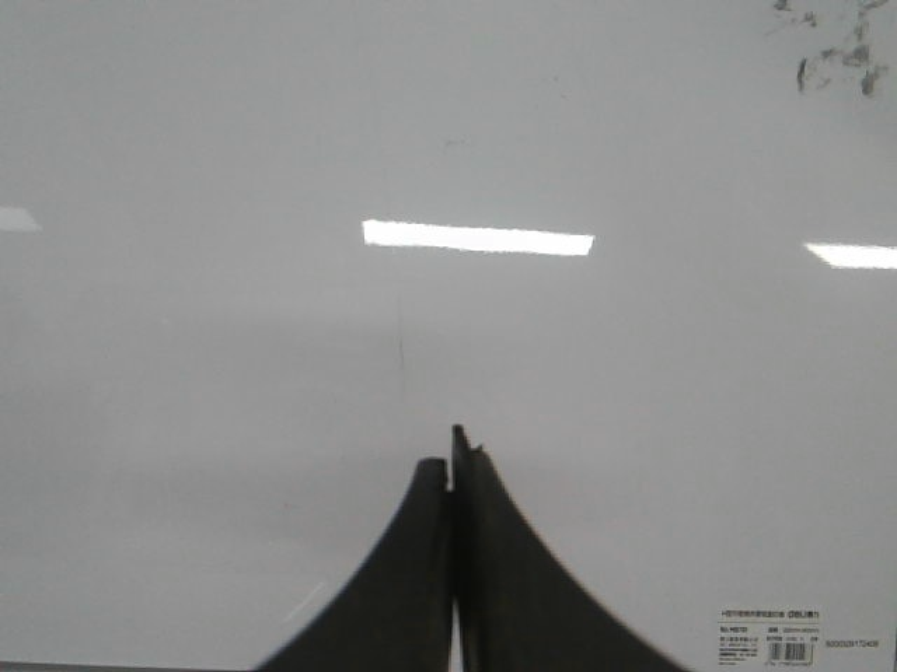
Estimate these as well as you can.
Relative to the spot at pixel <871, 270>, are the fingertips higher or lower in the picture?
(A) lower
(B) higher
(A) lower
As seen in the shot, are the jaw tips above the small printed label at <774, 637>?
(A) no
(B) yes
(B) yes
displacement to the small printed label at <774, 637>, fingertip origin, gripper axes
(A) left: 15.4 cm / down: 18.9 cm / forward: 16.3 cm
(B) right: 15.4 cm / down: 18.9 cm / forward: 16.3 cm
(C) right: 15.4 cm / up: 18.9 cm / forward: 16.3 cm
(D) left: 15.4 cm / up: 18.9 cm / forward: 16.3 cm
(B) right: 15.4 cm / down: 18.9 cm / forward: 16.3 cm
